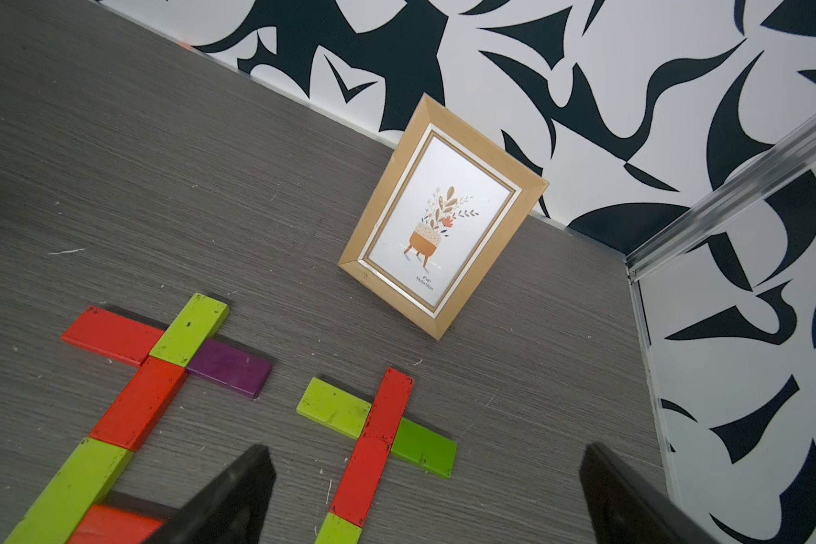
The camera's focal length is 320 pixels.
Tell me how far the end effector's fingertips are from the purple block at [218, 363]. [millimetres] 258 mm.
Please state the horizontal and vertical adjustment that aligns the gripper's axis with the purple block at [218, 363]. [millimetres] Left 185 mm, down 98 mm.
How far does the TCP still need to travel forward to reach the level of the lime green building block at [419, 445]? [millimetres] 137 mm.
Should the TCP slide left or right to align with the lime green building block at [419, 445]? Left.
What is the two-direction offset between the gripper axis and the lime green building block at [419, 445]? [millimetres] Left 14 mm, down 174 mm.
